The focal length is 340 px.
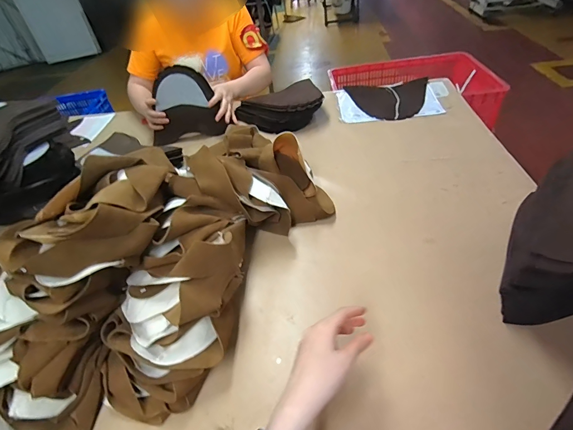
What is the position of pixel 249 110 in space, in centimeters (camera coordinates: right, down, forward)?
(-11.1, -31.2, 100.1)

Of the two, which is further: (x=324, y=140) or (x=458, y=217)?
(x=324, y=140)

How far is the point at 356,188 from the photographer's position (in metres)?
0.774

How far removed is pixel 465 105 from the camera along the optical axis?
0.958 m

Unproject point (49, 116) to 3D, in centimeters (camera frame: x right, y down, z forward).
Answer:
(-57.1, -23.8, 80.9)

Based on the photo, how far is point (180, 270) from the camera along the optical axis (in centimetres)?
50.4

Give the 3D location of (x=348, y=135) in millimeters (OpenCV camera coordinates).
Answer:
(170, -218, 917)

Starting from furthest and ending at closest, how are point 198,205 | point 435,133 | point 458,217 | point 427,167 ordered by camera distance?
1. point 435,133
2. point 427,167
3. point 458,217
4. point 198,205

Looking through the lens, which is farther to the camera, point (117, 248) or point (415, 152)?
point (415, 152)

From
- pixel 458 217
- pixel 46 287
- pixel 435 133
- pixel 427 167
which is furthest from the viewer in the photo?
pixel 435 133

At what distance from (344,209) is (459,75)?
3.233 feet

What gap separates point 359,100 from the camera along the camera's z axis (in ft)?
3.375

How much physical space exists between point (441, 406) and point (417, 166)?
1.722ft

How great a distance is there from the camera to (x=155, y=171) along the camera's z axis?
0.556 meters

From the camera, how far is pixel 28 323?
459 mm

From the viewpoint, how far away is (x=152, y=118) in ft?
3.122

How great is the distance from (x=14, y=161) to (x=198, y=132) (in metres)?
0.442

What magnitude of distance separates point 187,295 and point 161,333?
72 millimetres

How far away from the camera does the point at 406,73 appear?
1.418 m

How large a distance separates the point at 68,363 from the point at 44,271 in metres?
0.131

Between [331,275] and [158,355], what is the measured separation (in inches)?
12.03

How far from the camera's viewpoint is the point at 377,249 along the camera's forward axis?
0.635m
